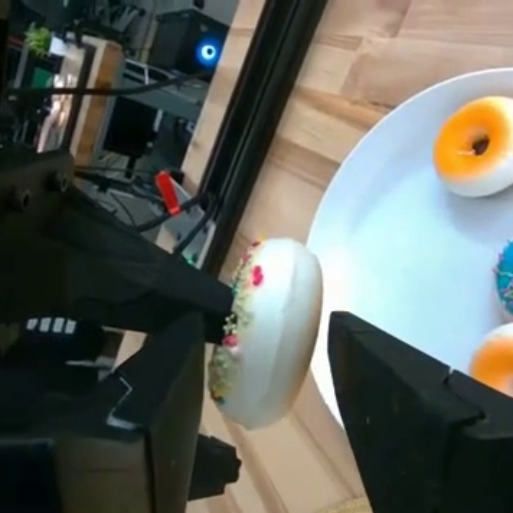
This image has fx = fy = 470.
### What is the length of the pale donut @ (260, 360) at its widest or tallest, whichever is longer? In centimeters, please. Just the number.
4

